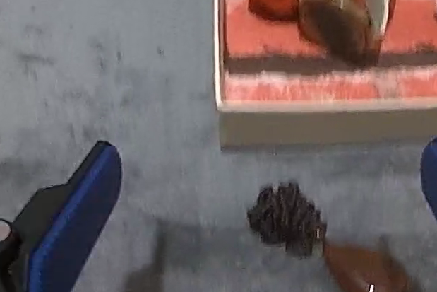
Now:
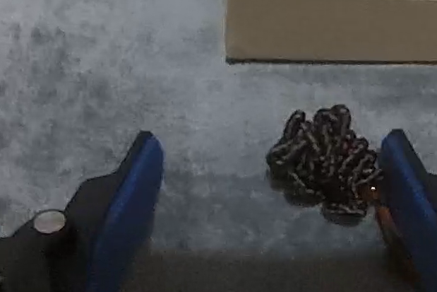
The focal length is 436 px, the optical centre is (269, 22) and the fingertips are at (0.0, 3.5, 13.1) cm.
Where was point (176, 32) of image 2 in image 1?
[186, 131]
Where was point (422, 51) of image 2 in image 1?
[365, 137]
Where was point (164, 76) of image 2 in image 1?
[179, 161]
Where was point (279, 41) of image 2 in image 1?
[258, 139]
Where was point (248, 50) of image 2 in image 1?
[236, 144]
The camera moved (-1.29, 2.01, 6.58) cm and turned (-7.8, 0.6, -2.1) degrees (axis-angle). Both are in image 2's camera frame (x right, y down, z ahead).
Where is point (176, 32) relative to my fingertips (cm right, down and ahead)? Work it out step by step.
Match in image 1: (186, 131)
Lens distortion: too large to triangulate
Estimated depth ≈ 14.9 cm
Right of the camera = (x − centre x) × depth / focal length = (176 − 269) × 14.9 / 436 = -3.2 cm
Down from the camera = (y − centre y) × depth / focal length = (32 − 22) × 14.9 / 436 = 0.3 cm
Offset = (right, down, depth) − fingertips = (-3.2, 0.3, 14.9) − (0.0, 3.5, 13.1) = (-3.2, -3.2, 1.8) cm
Between the fingers? no
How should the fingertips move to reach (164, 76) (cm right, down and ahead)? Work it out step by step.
Match in image 1: (179, 161)
Lens distortion: too large to triangulate
Estimated depth ≈ 13.8 cm
Right of the camera = (x − centre x) × depth / focal length = (164 − 269) × 13.8 / 436 = -3.3 cm
Down from the camera = (y − centre y) × depth / focal length = (76 − 22) × 13.8 / 436 = 1.7 cm
Offset = (right, down, depth) − fingertips = (-3.3, 1.7, 13.8) − (0.0, 3.5, 13.1) = (-3.3, -1.8, 0.7) cm
Between the fingers? maybe
